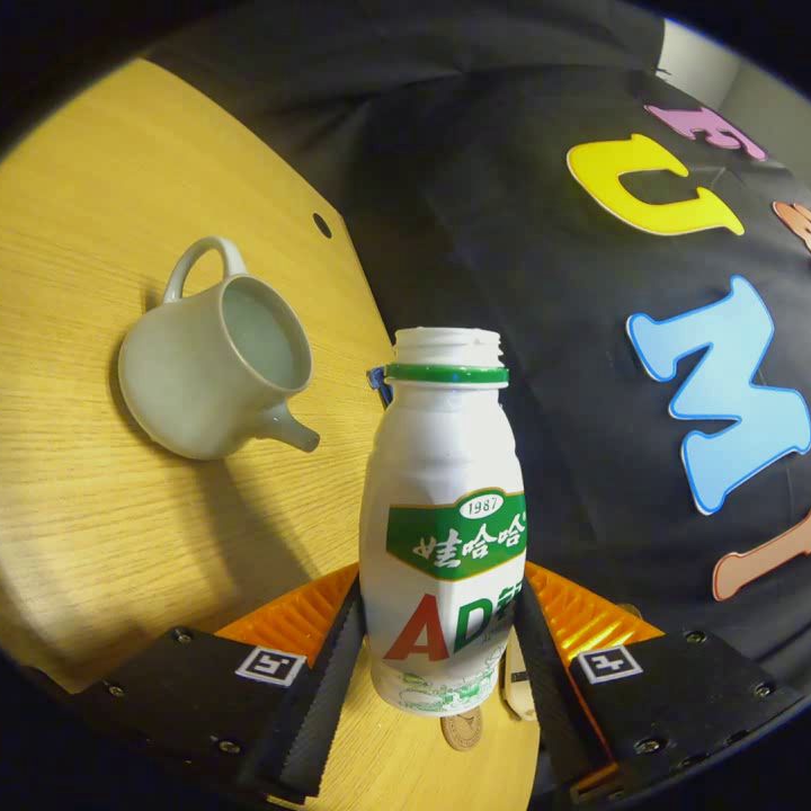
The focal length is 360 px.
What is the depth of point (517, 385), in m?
0.520
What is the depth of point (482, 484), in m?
0.096
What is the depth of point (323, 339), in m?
0.350
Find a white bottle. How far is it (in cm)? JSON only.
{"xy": [442, 510], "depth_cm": 9.3}
